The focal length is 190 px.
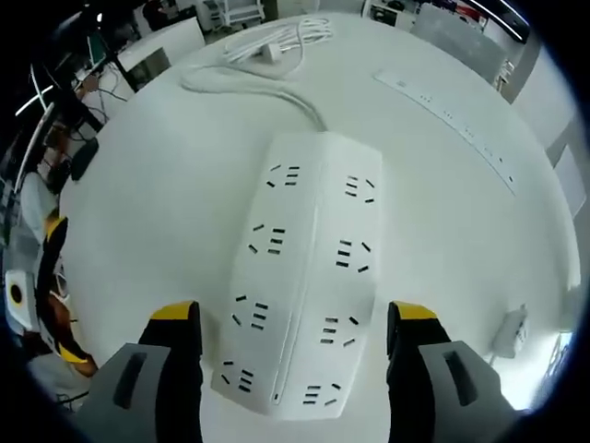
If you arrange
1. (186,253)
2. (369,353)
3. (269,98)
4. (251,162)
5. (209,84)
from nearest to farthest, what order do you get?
(369,353) → (186,253) → (251,162) → (269,98) → (209,84)

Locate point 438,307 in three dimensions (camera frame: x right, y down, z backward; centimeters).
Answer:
(12.7, 7.6, -12.4)

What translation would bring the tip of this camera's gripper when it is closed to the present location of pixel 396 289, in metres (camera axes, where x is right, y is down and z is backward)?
(0.071, -0.001, -0.006)

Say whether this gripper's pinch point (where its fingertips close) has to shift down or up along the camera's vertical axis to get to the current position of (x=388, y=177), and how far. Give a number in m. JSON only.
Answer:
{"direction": "up", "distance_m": 0.096}

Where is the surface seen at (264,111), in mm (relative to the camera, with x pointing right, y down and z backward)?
(-35, -128, -201)

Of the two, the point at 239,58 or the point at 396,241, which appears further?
the point at 239,58

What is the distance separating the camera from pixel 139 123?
23.0 cm

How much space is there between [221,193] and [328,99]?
6.60 inches

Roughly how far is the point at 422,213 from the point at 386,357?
5.14 inches

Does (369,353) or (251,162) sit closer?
(369,353)

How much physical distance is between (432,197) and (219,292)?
0.700 ft

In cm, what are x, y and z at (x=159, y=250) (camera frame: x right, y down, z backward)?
(-13.3, 2.9, -15.7)

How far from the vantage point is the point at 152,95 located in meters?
0.26

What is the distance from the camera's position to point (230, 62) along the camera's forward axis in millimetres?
240

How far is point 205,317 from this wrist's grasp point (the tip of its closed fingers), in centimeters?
9.0

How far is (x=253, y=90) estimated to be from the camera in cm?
21.8

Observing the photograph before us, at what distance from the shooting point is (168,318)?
0.08m

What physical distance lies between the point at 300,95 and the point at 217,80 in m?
0.15

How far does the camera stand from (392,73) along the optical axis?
229 millimetres

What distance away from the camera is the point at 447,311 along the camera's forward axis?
12.2 centimetres

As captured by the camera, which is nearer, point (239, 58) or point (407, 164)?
point (407, 164)

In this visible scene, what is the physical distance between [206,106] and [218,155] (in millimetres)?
103

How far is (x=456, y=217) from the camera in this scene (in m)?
0.15

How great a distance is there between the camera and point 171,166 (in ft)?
0.62

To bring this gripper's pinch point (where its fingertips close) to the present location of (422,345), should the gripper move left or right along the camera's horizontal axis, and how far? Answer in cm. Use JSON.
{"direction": "right", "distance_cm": 4.3}

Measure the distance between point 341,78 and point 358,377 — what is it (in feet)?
1.14

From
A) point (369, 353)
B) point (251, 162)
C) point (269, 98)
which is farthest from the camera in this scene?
point (269, 98)
